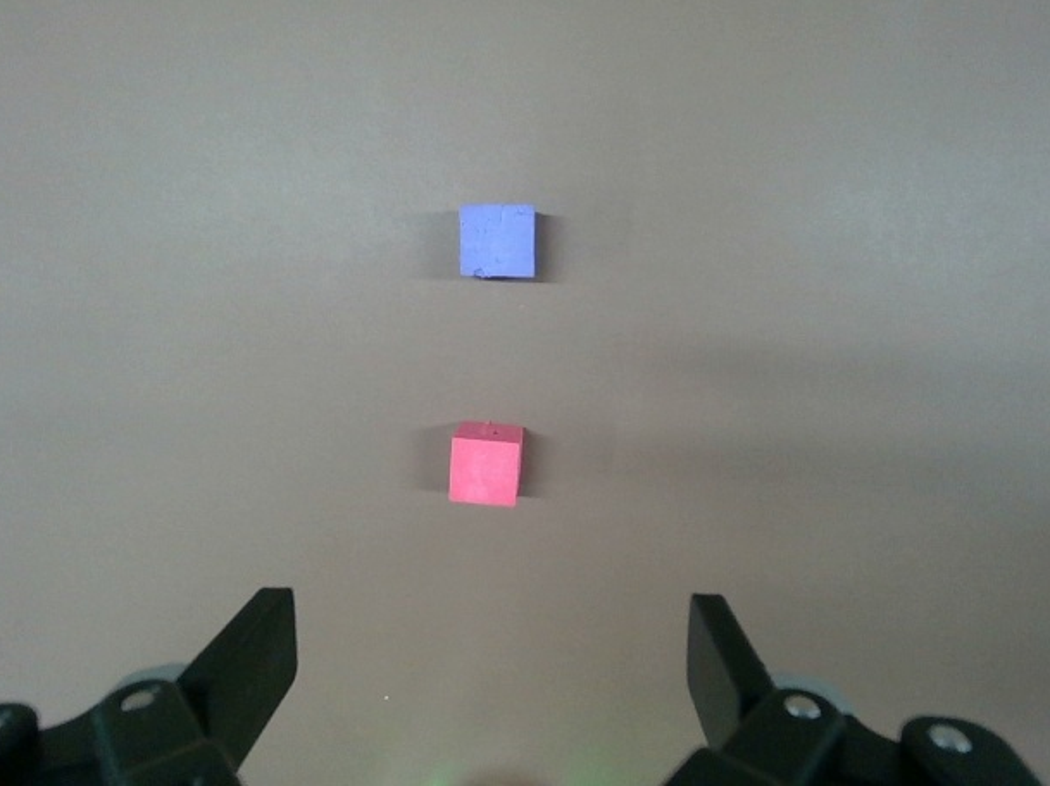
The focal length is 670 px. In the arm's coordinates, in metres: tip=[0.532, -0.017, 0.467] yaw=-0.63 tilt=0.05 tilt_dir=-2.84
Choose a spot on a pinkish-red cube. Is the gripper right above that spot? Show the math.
Pinkish-red cube: at (488, 464)
Where the gripper would land: (539, 382)
Offset right in the picture ~ -0.043 m
Offset up in the picture ~ -0.065 m
Picture right, in the arm's axes = (cos(yaw), sin(yaw)) = (cos(-0.63), sin(-0.63)) = (0.808, -0.589)
Picture up, in the arm's axes = (-sin(yaw), cos(yaw)) = (0.589, 0.808)
Move = offset right * picture right + offset up * picture up = -0.043 * (0.808, -0.589) + (-0.065) * (0.589, 0.808) = (-0.073, -0.027) m
Goal = tip + move = (0.532, -0.017) + (-0.073, -0.027) = (0.459, -0.044) m
Distance to move = sqrt((-0.073)**2 + (-0.027)**2) = 0.078 m
Lined up (within 0.02 m)? 0.078 >= 0.02, so no
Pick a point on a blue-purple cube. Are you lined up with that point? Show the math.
Blue-purple cube: at (499, 242)
Where the gripper would land: (539, 382)
Offset right in the picture ~ -0.030 m
Offset up in the picture ~ 0.126 m
Picture right, in the arm's axes = (cos(yaw), sin(yaw)) = (cos(-0.63), sin(-0.63)) = (0.808, -0.589)
Picture up, in the arm's axes = (-sin(yaw), cos(yaw)) = (0.589, 0.808)
Move = offset right * picture right + offset up * picture up = -0.030 * (0.808, -0.589) + 0.126 * (0.589, 0.808) = (0.050, 0.119) m
Goal = tip + move = (0.532, -0.017) + (0.050, 0.119) = (0.582, 0.102) m
Distance to move = sqrt(0.050**2 + 0.119**2) = 0.129 m
Lined up (within 0.02 m)? 0.129 >= 0.02, so no
